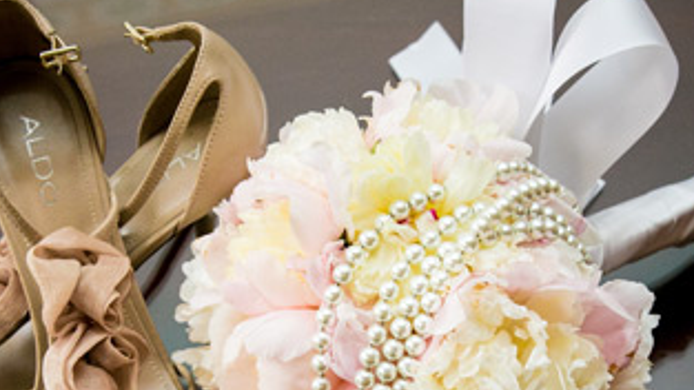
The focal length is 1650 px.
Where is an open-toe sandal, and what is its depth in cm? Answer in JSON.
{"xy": [80, 326], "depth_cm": 64.8}
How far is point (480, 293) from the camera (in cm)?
57.4
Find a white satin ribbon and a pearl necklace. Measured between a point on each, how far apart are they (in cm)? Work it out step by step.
White satin ribbon: pixel (535, 67), depth ~ 71.3 cm
Pearl necklace: pixel (395, 384), depth ~ 58.2 cm
Gap across the image ~ 15.1 cm
Depth gap = 71.3 - 58.2 = 13.1 cm
Total distance = sqrt(gap across the image**2 + depth gap**2) = sqrt(15.1**2 + 13.1**2) = 20.0 cm
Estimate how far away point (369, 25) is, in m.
0.883
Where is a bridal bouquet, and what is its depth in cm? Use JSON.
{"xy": [457, 284], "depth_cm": 58.0}
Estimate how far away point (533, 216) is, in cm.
61.3
